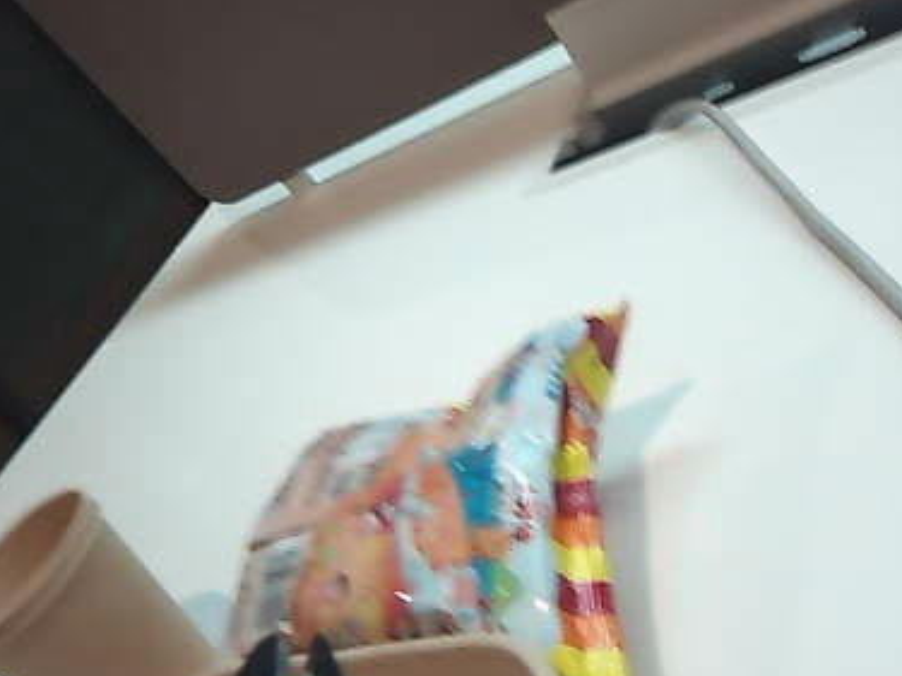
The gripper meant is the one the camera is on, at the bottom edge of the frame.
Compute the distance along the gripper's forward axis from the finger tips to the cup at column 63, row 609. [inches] about 8.6 in
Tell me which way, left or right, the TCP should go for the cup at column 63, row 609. left
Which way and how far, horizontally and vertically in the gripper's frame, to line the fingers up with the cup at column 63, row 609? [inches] left by 4.7 in; down by 10.1 in
